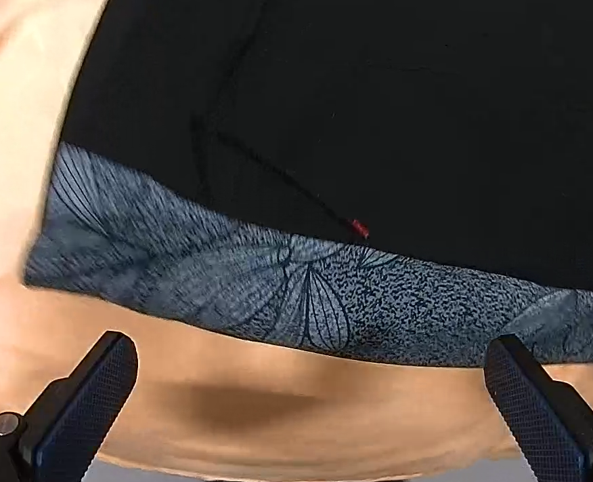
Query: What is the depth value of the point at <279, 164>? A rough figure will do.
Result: 17 cm
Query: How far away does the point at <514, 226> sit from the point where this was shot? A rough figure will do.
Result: 19 cm
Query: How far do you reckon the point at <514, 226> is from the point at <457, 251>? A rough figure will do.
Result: 4 cm
